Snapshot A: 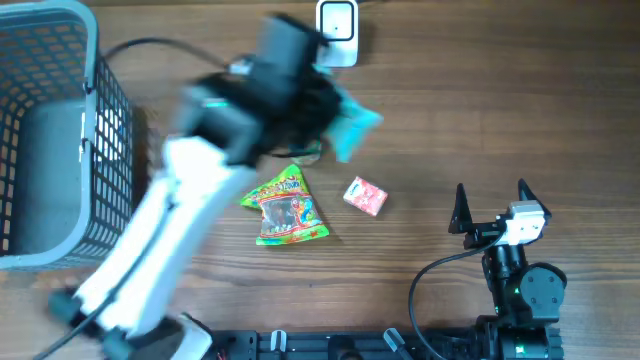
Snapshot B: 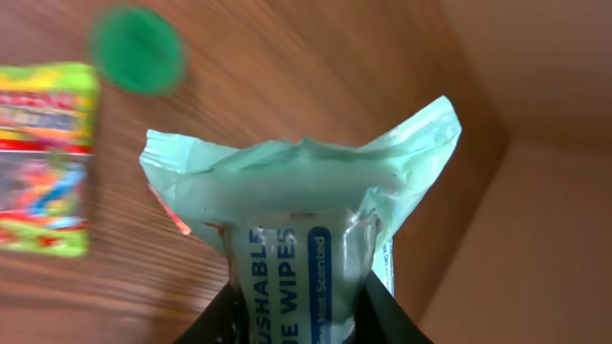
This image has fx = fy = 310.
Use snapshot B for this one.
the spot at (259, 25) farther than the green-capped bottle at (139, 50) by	5 inches
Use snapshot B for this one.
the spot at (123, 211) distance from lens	14 inches
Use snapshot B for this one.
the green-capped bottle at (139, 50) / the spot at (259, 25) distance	7 inches
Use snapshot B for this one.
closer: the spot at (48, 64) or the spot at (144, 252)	The spot at (48, 64)
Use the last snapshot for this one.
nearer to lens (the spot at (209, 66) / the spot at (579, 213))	The spot at (209, 66)
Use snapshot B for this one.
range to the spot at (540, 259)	28 inches
